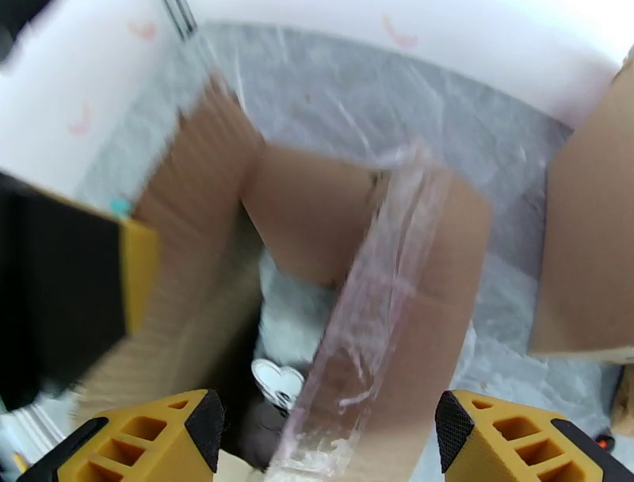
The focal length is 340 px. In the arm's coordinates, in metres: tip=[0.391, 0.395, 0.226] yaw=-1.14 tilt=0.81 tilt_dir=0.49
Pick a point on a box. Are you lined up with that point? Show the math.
Box: at (584, 320)
Going straight down, the gripper lands at: (338, 394)
Error right in the picture ≈ 0.194 m
Error up in the picture ≈ 0.022 m
Picture right, in the arm's axes = (cos(yaw), sin(yaw)) = (cos(-1.14), sin(-1.14)) = (0.418, -0.909)
Picture up, in the arm's axes = (-sin(yaw), cos(yaw)) = (0.909, 0.418)
Move = error right × picture right + error up × picture up = 0.194 × (0.418, -0.909) + 0.022 × (0.909, 0.418) = (0.101, -0.167) m
Target = tip + move = (0.391, 0.395) + (0.101, -0.167) = (0.492, 0.228) m
Length of the move = √(0.101² + (-0.167)²) = 0.195 m
Lined up (within 0.02 m)? 0.195 ≥ 0.02, so no
